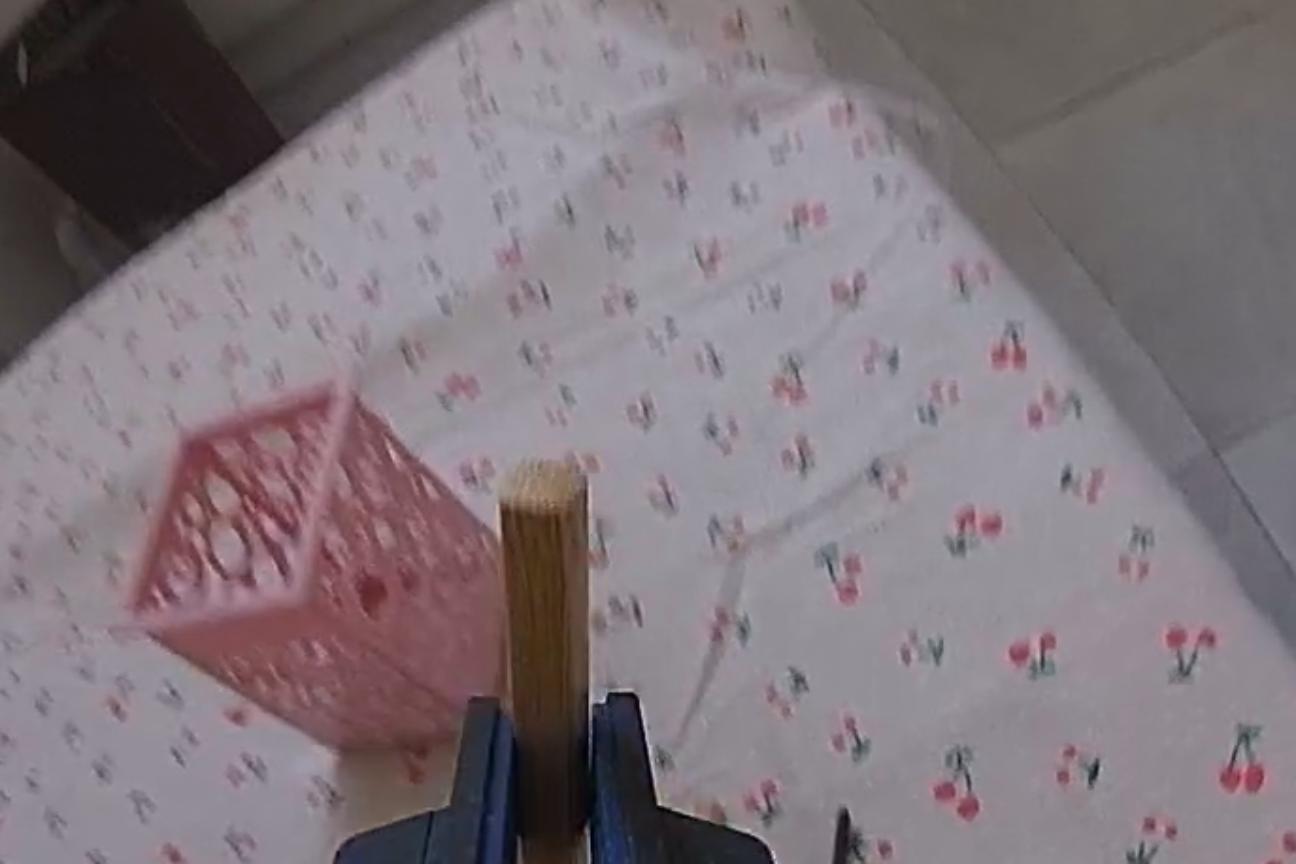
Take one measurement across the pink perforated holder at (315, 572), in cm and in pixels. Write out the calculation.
Actual span ≈ 9.3 cm
Opposite edges: (254, 701), (408, 450)
Apparent span = √((408 - 254)² + (701 - 450)²) = 294 px
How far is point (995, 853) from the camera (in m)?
0.269
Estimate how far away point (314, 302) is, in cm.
54.5
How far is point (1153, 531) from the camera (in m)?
0.294
